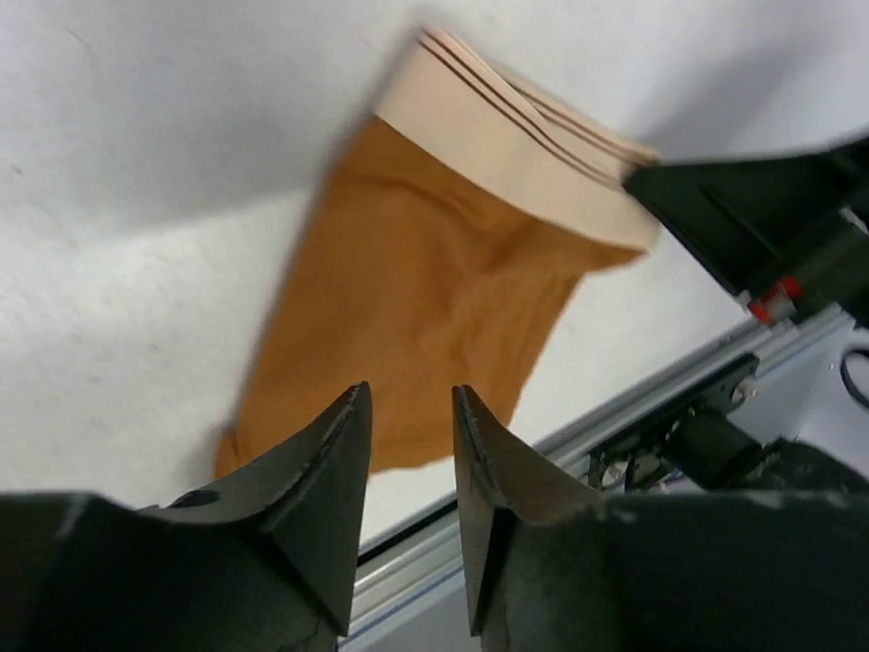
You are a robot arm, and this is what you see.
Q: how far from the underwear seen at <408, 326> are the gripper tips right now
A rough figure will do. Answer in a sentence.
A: From the fingertips, the distance to the underwear seen at <408, 326> comes to 4 inches.
